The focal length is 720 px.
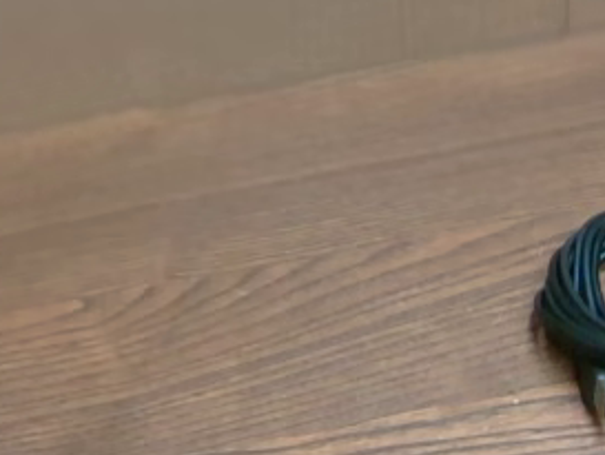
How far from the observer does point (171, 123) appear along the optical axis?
581mm

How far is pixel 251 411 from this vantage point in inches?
12.73

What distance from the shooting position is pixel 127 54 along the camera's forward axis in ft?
1.95

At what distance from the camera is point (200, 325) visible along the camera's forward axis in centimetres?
37.5

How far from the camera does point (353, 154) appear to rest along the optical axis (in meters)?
0.50

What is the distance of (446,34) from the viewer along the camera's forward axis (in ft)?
2.04

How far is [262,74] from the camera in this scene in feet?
2.03

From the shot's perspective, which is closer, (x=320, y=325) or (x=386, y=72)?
(x=320, y=325)

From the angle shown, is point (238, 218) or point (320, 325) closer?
point (320, 325)

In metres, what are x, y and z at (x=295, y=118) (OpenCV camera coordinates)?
(-0.005, -0.085, 0.560)

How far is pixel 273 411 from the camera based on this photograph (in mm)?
322

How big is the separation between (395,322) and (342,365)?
0.123 ft

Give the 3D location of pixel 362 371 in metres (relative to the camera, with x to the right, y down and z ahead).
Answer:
(0.027, 0.065, 0.335)

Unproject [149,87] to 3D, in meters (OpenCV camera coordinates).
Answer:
(-0.132, -0.121, 0.613)

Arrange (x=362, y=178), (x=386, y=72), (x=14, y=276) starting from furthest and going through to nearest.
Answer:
1. (x=386, y=72)
2. (x=362, y=178)
3. (x=14, y=276)

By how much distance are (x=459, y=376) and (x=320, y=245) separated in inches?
4.87

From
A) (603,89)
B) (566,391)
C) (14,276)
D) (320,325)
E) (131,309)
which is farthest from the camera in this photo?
(603,89)

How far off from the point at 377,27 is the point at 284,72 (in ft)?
0.29

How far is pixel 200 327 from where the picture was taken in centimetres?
37.3

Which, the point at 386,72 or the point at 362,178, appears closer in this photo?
the point at 362,178

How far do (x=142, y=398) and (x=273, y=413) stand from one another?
6.4 cm

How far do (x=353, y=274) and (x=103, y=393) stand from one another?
0.14 meters

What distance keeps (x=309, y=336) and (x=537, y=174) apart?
0.629 feet
